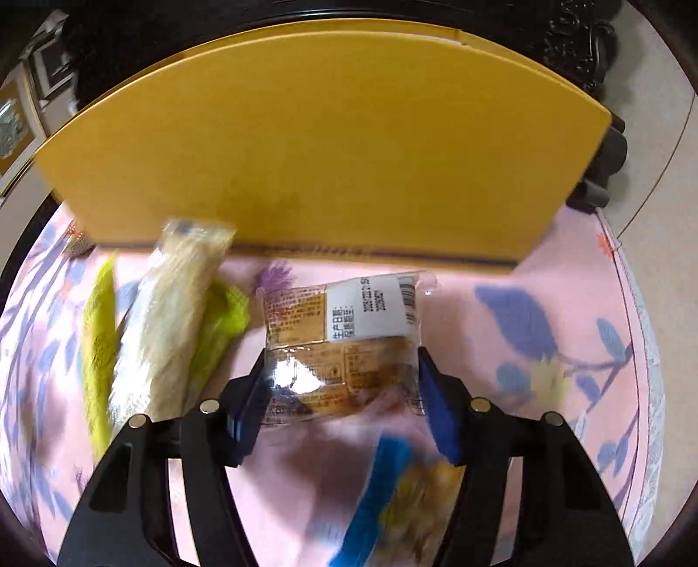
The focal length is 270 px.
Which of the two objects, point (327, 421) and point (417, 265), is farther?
point (417, 265)

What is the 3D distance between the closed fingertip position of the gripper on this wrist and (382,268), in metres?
0.056

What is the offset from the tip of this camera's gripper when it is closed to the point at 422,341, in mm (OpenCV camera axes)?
(38, -8, 1)

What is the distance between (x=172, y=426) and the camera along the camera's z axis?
65 millimetres

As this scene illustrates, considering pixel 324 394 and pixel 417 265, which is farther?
pixel 417 265

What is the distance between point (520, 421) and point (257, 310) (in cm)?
13.4

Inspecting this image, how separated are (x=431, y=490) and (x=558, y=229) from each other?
0.224 metres

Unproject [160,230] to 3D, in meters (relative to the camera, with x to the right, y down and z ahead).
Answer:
(-0.119, -0.036, 0.139)

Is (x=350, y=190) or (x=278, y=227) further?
(x=278, y=227)

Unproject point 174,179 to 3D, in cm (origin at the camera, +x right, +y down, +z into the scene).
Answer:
(-8.4, -5.2, 10.4)

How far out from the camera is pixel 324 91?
0.231 ft

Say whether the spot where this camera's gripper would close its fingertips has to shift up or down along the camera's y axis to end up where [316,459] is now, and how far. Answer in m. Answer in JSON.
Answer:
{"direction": "down", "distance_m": 0.041}

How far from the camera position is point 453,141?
0.082 m

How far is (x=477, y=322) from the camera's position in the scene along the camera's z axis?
13.5 centimetres

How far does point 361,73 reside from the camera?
6.4 cm

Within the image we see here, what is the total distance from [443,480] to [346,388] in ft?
0.213

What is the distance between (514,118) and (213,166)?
121 mm

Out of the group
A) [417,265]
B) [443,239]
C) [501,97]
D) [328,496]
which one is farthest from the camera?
[417,265]

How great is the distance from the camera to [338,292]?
10.9cm

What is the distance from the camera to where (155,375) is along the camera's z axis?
77mm

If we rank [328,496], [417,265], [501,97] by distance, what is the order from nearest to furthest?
1. [501,97]
2. [328,496]
3. [417,265]

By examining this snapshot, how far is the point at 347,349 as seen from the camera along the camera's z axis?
97 millimetres

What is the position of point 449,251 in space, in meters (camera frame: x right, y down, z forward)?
(0.056, -0.018, 0.139)

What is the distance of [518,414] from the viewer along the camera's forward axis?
0.107 m

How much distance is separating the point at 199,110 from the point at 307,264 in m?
0.103

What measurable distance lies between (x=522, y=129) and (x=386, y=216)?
0.238 ft

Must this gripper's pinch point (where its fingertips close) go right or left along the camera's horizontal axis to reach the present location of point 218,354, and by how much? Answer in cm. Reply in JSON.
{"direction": "left", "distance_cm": 6.1}
